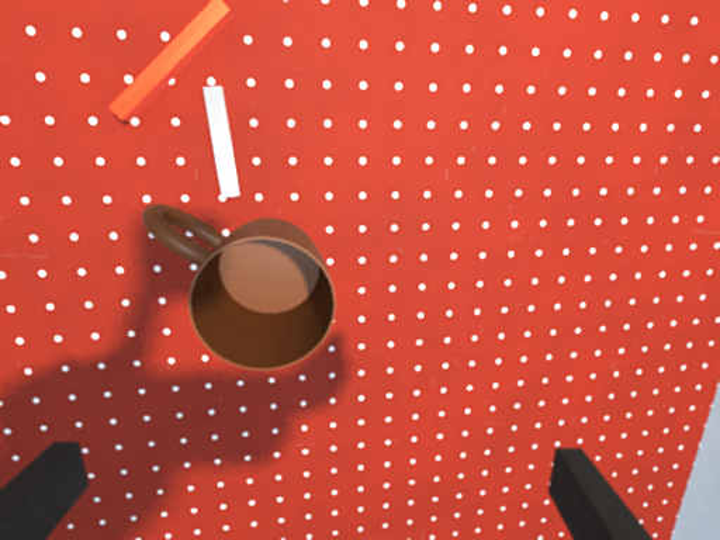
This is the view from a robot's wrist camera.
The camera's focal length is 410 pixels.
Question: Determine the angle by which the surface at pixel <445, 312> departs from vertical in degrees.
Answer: Around 90°

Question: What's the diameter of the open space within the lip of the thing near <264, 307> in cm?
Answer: Around 7 cm

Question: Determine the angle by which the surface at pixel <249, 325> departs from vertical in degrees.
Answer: Around 4°

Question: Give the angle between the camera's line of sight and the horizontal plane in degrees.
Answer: Around 70°

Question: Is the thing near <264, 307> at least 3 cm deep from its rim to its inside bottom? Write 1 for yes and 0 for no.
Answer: 1

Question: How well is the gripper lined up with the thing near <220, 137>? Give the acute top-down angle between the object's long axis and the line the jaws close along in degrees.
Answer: Around 85°

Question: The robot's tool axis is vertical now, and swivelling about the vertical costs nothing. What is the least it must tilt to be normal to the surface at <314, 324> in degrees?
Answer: Around 88°

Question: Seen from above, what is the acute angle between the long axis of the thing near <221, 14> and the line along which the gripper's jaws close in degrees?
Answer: Around 42°

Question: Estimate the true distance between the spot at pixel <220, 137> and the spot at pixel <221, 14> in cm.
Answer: Around 6 cm

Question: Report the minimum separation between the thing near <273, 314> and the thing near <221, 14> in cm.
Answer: Around 5 cm

